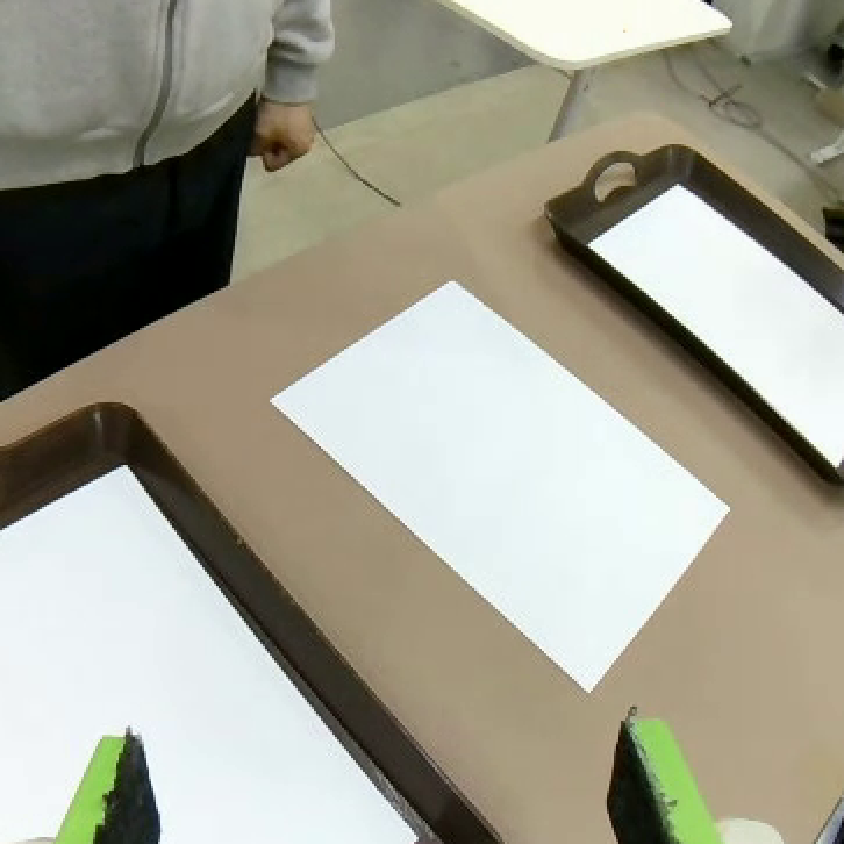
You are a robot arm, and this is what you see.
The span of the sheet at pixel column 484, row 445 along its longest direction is 29.5 cm.
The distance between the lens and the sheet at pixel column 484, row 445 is 60.3 cm.
